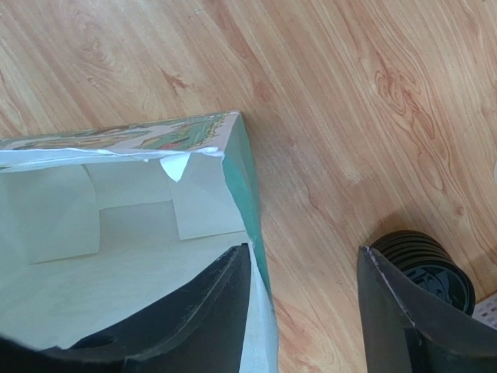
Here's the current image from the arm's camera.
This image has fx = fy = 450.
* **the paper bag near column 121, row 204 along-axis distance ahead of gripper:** 6.7 inches
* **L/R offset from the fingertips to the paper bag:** left 6.5 inches
